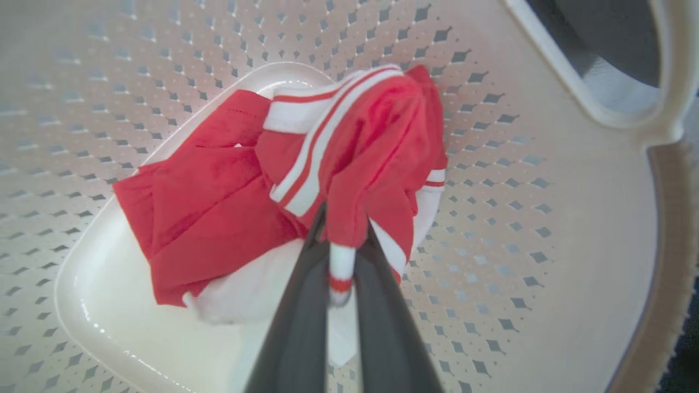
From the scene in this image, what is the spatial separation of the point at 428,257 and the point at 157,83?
189 millimetres

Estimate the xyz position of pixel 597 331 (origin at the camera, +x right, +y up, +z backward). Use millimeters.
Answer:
(94, -54, -96)

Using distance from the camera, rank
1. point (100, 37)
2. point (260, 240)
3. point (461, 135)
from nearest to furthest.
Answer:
point (100, 37) < point (461, 135) < point (260, 240)

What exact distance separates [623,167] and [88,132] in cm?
22.6

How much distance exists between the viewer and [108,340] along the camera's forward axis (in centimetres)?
17.0

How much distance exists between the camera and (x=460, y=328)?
0.467 feet

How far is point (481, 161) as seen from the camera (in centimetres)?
14.5

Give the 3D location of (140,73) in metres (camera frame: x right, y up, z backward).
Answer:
(-0.097, 0.053, -0.120)

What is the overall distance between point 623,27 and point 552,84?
0.511ft

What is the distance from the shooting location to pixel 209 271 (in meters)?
0.16

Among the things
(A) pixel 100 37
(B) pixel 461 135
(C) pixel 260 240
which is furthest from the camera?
(C) pixel 260 240

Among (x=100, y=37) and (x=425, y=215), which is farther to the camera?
(x=425, y=215)

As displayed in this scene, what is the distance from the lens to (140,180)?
0.548ft

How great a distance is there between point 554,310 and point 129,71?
213 mm

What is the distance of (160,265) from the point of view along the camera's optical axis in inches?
6.33

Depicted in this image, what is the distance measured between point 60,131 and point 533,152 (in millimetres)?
207

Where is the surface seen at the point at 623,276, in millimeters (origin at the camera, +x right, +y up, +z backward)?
(103, -33, -95)

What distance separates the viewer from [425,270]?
0.18 meters

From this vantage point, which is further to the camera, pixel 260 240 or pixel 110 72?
pixel 260 240

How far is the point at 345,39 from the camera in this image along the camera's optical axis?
0.466ft

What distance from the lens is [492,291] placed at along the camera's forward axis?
13.8 centimetres

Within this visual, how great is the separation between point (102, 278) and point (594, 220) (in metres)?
0.28
